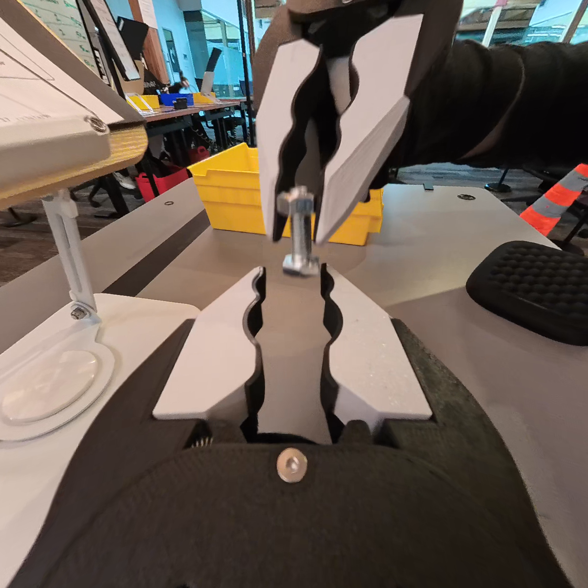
Query: From where this photo was taken, how far away is the yellow bin at column 229, row 190?
Result: 14.8 inches
Query: Out of the flanged nut at column 295, row 200 and the grey table at column 429, row 254, which is closer in?
Result: the flanged nut
Query: How much distance separates the camera from the silver bolt at column 300, row 234?
Result: 4.2 inches
